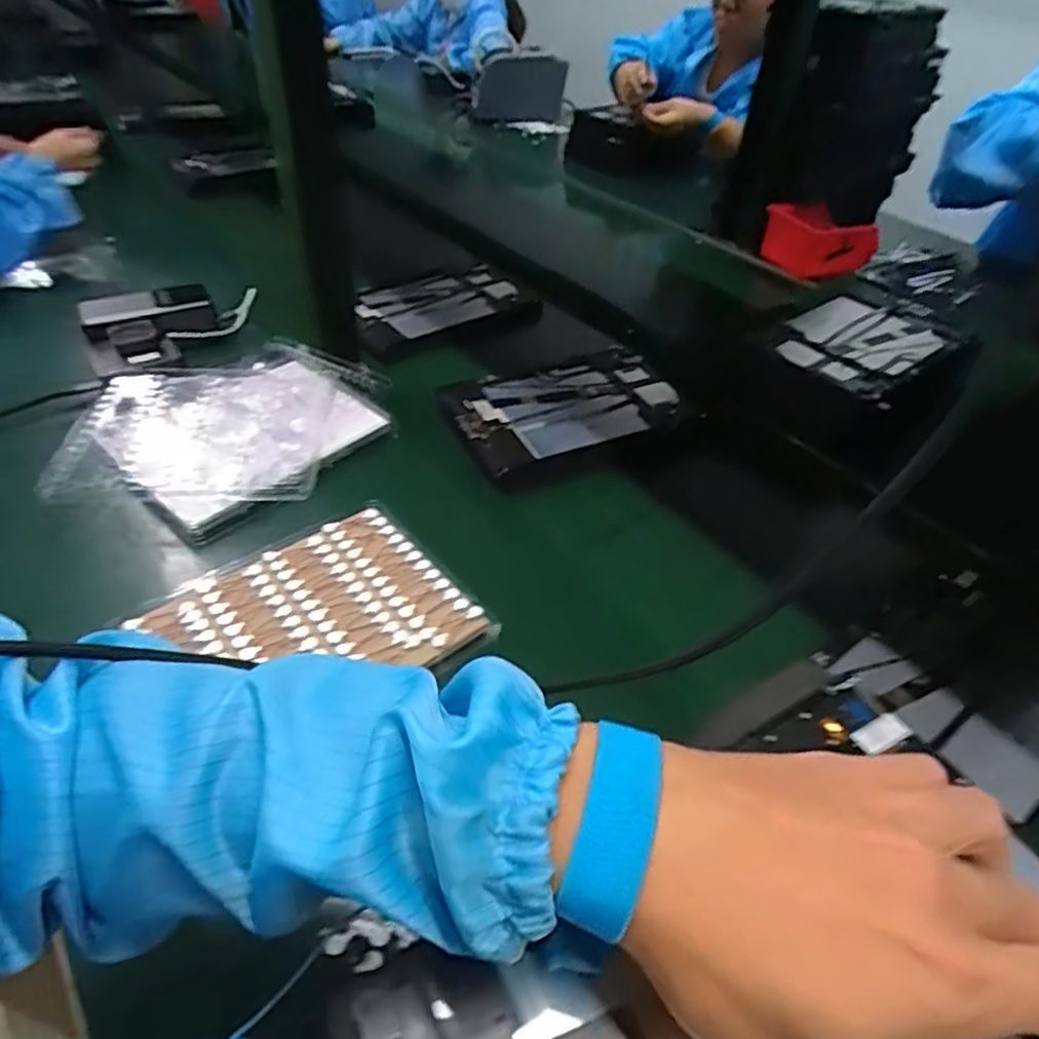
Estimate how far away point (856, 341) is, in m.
0.72
